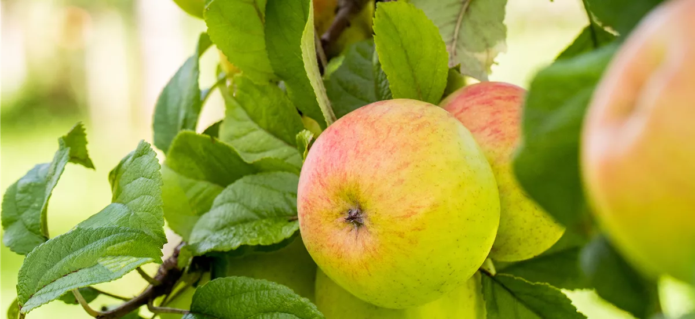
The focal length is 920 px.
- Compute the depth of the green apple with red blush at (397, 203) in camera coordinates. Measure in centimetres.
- 34.4 cm
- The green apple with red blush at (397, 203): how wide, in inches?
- 3.0 in
